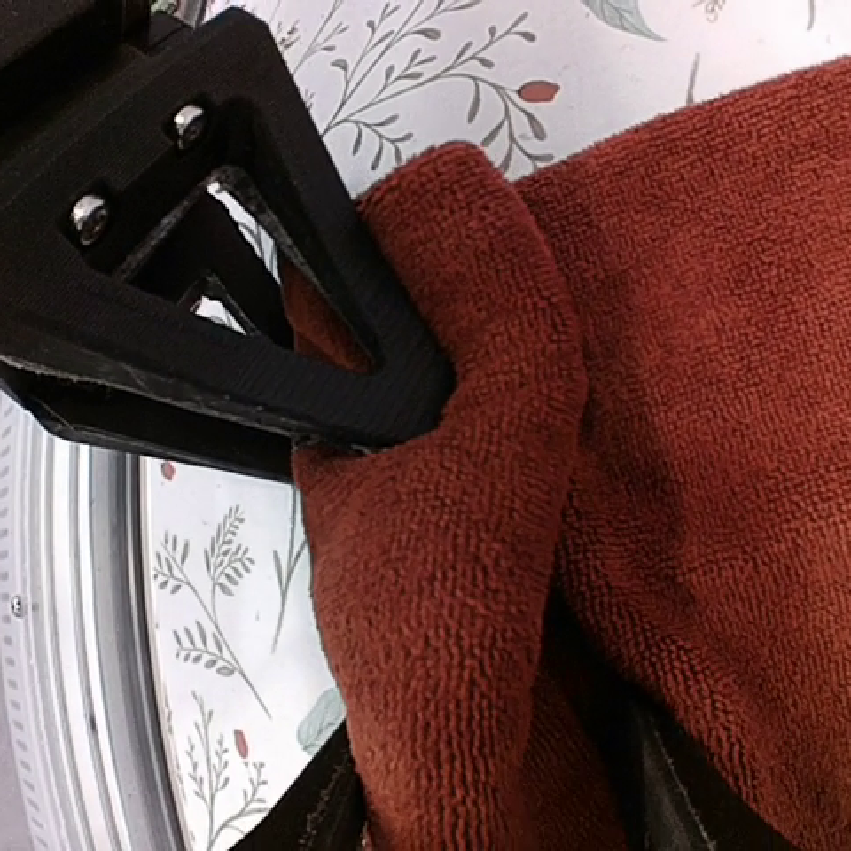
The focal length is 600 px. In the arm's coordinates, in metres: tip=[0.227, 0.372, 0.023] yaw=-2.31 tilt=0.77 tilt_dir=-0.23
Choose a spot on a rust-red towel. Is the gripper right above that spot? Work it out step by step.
Rust-red towel: at (752, 337)
Spot straight below the gripper: (505, 729)
Offset right in the image ≈ 0.045 m
Offset up in the image ≈ 0.065 m
Image right, in the arm's axes = (cos(yaw), sin(yaw)) = (cos(-2.31), sin(-2.31)) = (-0.674, -0.739)
Image up, in the arm's axes = (-sin(yaw), cos(yaw)) = (0.739, -0.674)
Move = offset right × image right + offset up × image up = 0.045 × (-0.674, -0.739) + 0.065 × (0.739, -0.674) = (0.018, -0.077) m
Goal = tip + move = (0.227, 0.372) + (0.018, -0.077) = (0.245, 0.295) m
Length of the move = √(0.018² + (-0.077)²) = 0.079 m
Lined up (within 0.02 m)? 0.079 ≥ 0.02, so no
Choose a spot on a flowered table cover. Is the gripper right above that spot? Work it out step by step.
Flowered table cover: at (520, 78)
Spot straight below the gripper: (505, 729)
Offset right in the image ≈ 0.001 m
Offset up in the image ≈ 0.146 m
Image right, in the arm's axes = (cos(yaw), sin(yaw)) = (cos(-2.31), sin(-2.31)) = (-0.674, -0.739)
Image up, in the arm's axes = (-sin(yaw), cos(yaw)) = (0.739, -0.674)
Move = offset right × image right + offset up × image up = 0.001 × (-0.674, -0.739) + 0.146 × (0.739, -0.674) = (0.107, -0.099) m
Goal = tip + move = (0.227, 0.372) + (0.107, -0.099) = (0.334, 0.273) m
Length of the move = √(0.107² + (-0.099)²) = 0.146 m
Lined up (within 0.02 m)? 0.146 ≥ 0.02, so no
